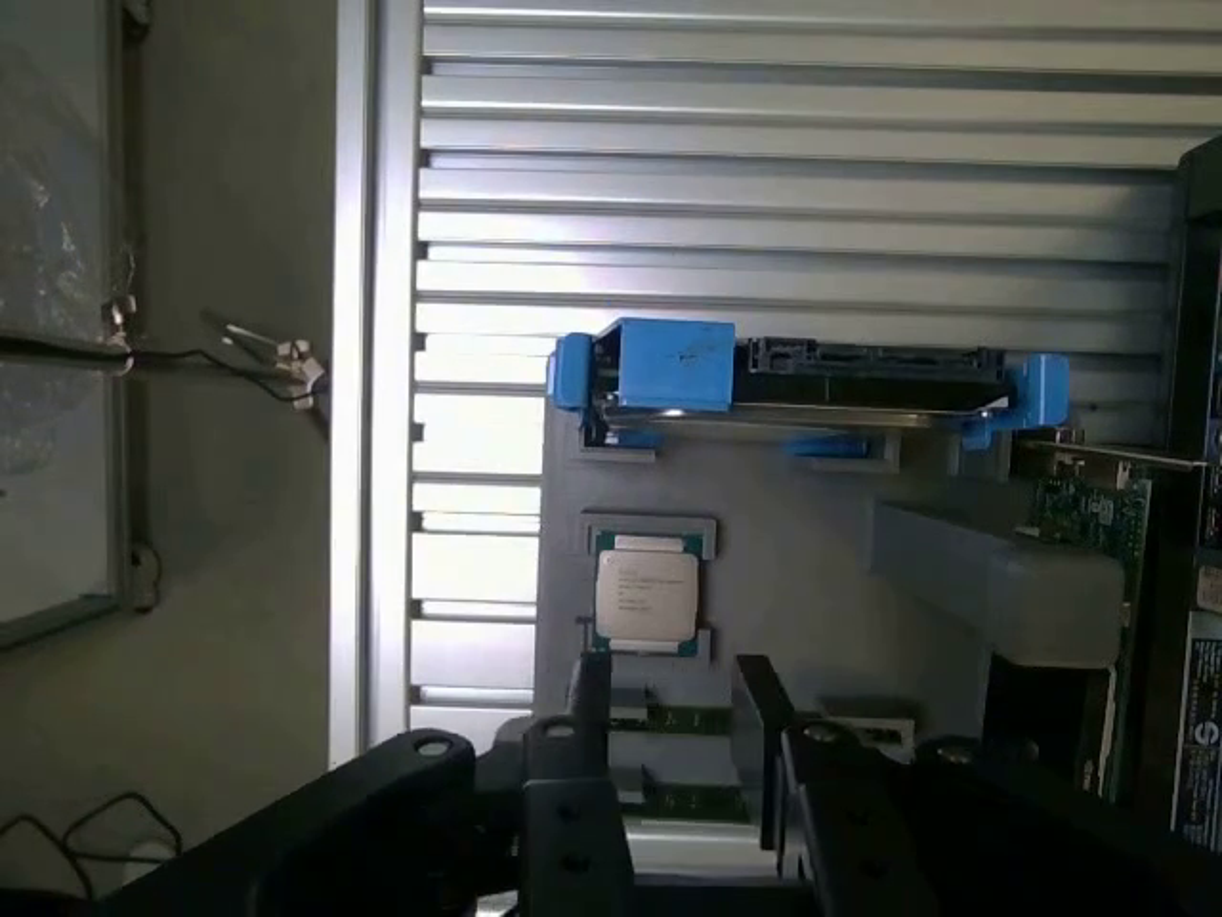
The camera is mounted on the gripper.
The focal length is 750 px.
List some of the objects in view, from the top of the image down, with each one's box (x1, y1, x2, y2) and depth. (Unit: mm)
1. green circuit board: [1029, 476, 1151, 799]; 277 mm
2. green circuit board: [609, 705, 731, 736]; 317 mm
3. green circuit board: [622, 783, 748, 823]; 321 mm

